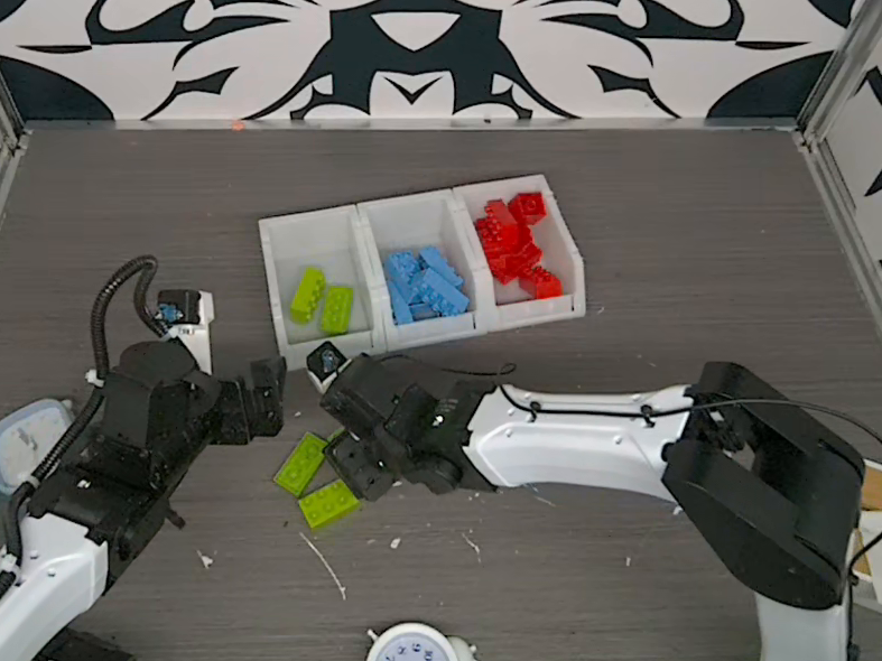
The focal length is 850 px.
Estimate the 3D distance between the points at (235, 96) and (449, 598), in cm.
73.9
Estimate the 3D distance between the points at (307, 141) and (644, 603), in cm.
75.5
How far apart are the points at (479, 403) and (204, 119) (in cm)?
76.0
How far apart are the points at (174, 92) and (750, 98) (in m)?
0.851
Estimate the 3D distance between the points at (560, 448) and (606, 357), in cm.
48.1
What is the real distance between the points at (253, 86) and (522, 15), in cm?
39.5
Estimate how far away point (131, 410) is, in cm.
63.1
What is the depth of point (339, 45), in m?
1.183
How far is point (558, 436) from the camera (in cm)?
58.5
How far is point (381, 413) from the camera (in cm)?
70.4
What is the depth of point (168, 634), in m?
0.818
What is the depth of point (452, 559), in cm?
85.9
